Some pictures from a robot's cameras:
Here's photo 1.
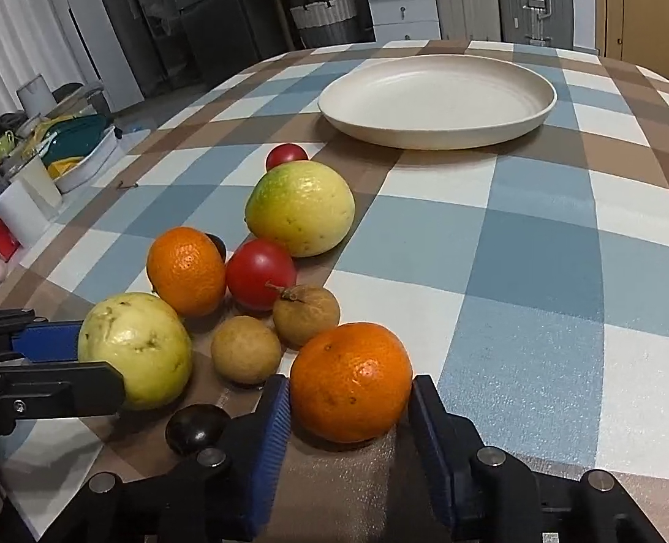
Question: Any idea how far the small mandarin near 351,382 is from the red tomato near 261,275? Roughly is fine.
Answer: About 0.07m

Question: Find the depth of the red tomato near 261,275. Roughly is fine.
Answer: About 0.16m

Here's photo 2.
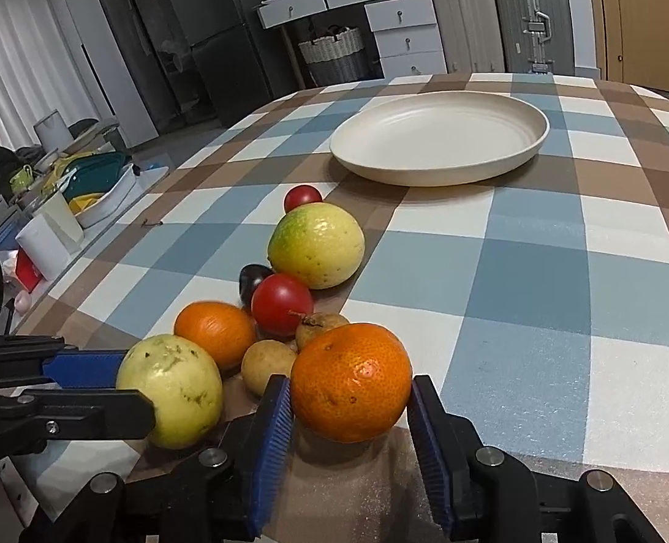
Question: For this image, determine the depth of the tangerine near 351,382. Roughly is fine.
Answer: About 0.10m

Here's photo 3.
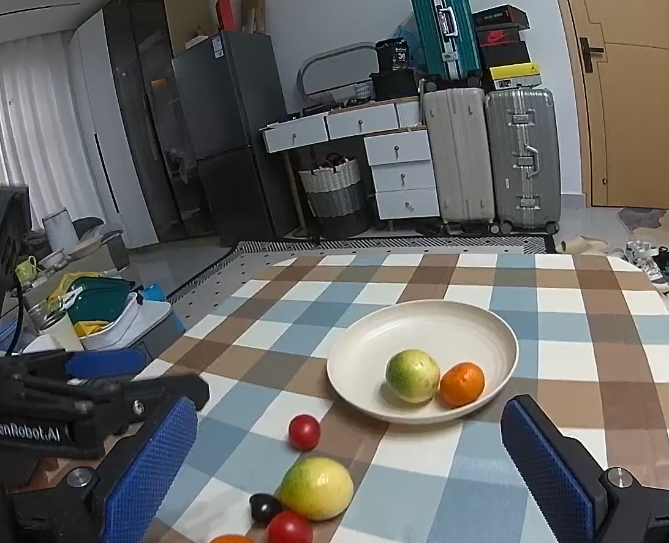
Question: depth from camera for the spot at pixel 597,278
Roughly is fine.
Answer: About 0.45m

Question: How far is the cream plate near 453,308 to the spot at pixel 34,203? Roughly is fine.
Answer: About 3.67m

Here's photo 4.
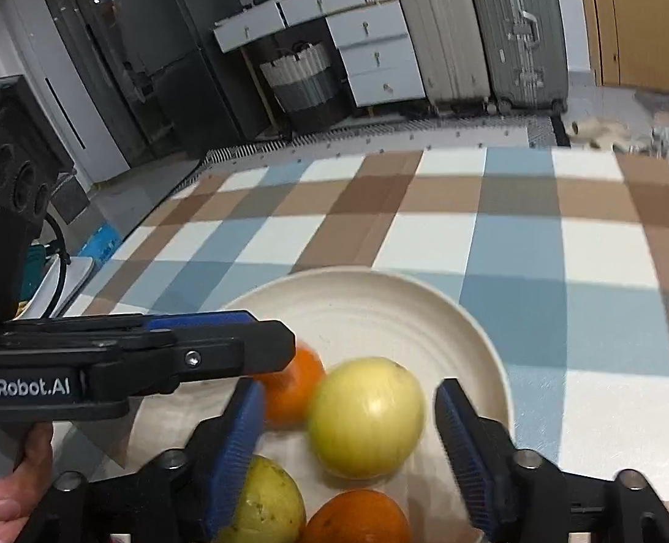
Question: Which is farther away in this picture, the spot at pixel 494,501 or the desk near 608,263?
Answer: The desk near 608,263

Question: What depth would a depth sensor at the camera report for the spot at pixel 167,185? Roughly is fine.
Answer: About 2.15m

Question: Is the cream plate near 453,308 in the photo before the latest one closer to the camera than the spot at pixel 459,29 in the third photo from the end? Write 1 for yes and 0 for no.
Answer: 1

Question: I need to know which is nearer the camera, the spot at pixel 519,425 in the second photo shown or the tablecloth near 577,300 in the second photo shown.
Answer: The spot at pixel 519,425 in the second photo shown

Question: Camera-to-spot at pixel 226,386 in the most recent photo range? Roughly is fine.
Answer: About 0.21m

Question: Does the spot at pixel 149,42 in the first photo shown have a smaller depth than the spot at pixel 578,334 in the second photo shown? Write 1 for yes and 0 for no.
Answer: 0

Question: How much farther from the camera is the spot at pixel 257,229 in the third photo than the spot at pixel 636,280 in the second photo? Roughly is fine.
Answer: 2.30m

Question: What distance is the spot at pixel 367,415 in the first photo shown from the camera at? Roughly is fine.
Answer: About 0.10m

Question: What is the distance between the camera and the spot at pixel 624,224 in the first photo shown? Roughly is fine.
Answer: About 0.16m

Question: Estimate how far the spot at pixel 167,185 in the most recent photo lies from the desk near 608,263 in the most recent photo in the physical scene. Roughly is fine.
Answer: About 2.37m

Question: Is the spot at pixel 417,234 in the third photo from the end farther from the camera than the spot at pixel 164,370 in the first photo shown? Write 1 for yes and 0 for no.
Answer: 1

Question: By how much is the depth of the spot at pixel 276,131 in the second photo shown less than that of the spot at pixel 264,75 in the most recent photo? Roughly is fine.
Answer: 1.27m

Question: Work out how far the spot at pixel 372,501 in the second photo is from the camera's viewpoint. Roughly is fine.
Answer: About 0.12m

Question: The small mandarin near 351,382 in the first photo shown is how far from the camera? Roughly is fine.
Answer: About 0.10m

